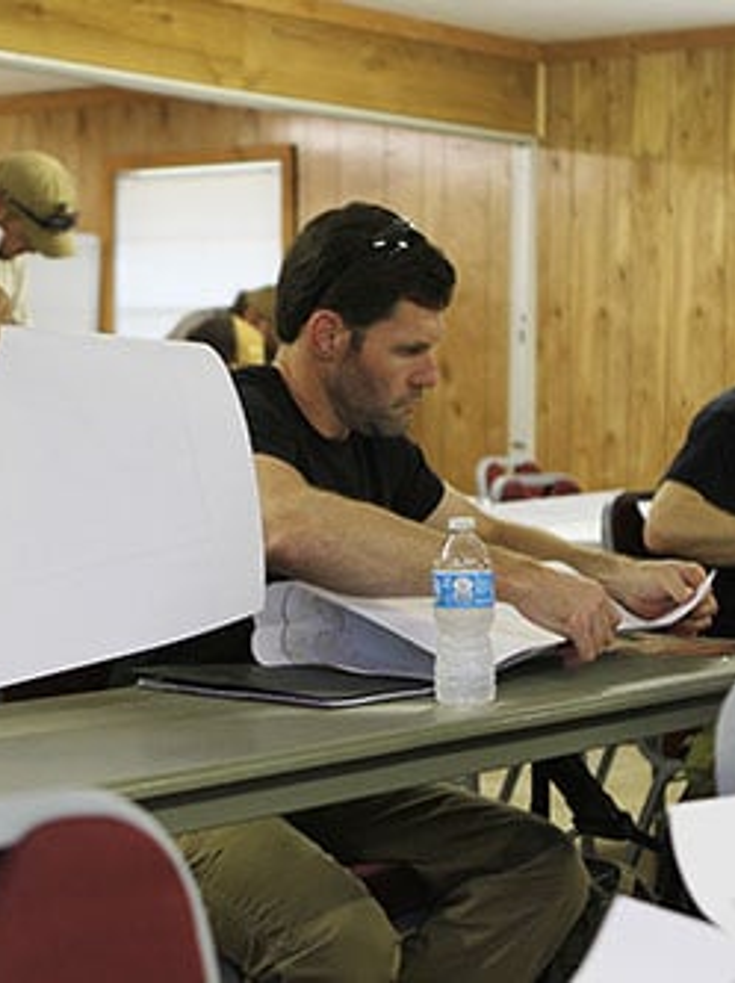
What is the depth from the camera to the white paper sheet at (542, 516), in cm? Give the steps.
Opposite edges: (479, 503), (622, 493)
True size parallel to the image plane ≈ 39.1 cm
Size in the image = √((622 - 479)² + (503 - 493)²) = 143 px
Focal length ≈ 2130 px
Depth = focal length · true size / size in the image = 2130 · 39.1 / 143 = 582.4 cm
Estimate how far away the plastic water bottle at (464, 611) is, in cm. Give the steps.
Opposite edges: (463, 516), (466, 707)
True size parallel to the image plane ≈ 19.7 cm
Size in the image = √((466 - 463)² + (707 - 516)²) = 191 px
Depth = focal length · true size / size in the image = 2130 · 19.7 / 191 = 219.7 cm
